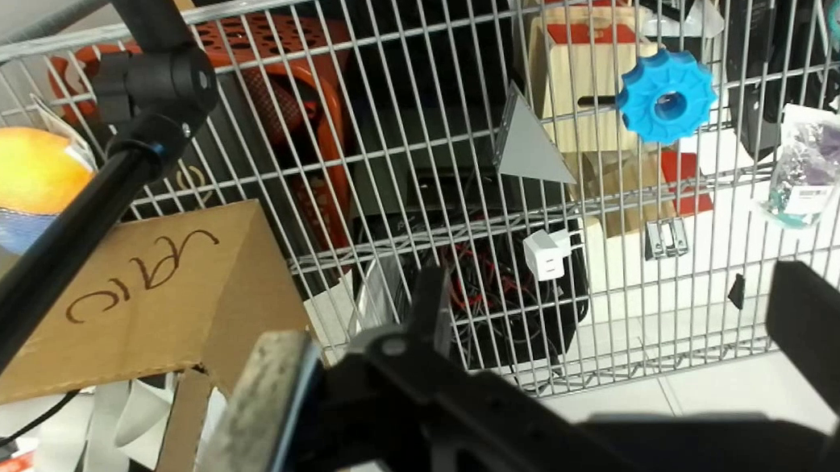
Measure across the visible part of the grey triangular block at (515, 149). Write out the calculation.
Actual size ≈ 5.1 cm
Endpoints: (495, 162), (545, 132)
Size in the image = √((545 − 495)² + (162 − 132)²) = 58 px
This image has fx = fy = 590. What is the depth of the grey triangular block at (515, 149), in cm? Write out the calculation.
Depth = focal length × actual size / size in the image = 590 × 5.1 / 58 = 51.9 cm
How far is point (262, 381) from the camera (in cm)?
10.2
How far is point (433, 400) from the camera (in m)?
0.092
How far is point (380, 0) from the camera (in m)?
0.554
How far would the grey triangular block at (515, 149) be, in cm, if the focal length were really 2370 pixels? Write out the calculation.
Depth = focal length × actual size / size in the image = 2370 × 5.1 / 58 = 208.4 cm
